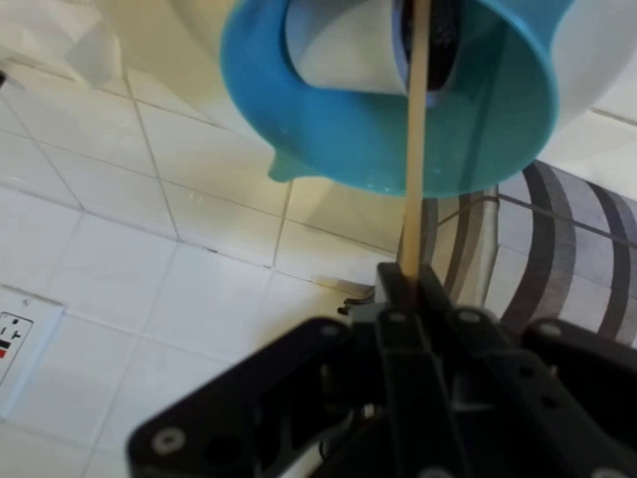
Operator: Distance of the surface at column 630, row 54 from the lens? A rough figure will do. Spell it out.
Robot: Seven inches
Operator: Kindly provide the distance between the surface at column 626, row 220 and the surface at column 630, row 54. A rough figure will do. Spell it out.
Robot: Four inches
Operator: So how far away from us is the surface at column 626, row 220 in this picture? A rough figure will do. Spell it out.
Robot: Ten inches
